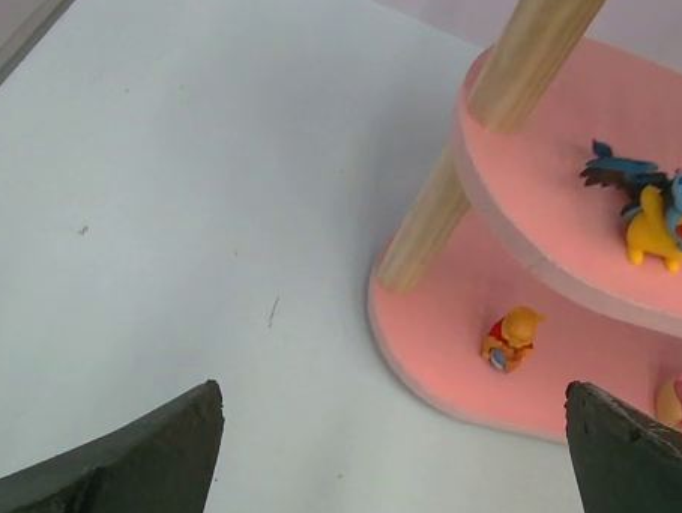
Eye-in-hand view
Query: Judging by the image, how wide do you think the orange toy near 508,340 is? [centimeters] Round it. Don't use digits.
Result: Three centimetres.
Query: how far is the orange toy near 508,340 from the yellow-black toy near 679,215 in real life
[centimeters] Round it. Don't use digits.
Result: Seventeen centimetres.
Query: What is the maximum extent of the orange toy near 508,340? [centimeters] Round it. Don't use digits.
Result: Five centimetres.
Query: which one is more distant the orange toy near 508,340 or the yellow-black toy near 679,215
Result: The orange toy.
